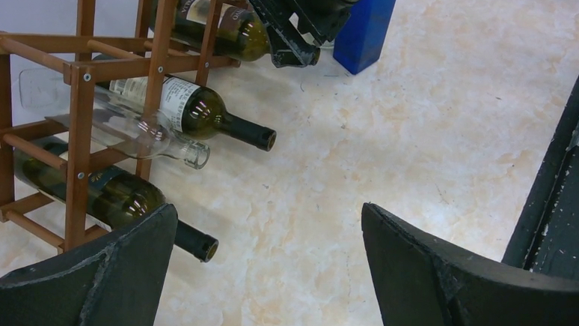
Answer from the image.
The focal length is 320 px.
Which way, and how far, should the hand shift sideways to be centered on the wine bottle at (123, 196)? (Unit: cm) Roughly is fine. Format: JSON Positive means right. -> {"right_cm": -17}
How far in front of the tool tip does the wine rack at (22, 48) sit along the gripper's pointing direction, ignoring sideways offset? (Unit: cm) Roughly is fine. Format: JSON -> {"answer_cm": 21}
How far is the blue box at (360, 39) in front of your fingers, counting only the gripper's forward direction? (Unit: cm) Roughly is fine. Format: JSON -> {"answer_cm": 39}
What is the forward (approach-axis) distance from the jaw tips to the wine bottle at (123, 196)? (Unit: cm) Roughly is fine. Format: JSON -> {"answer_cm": 14}
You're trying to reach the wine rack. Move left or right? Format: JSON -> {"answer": "left"}
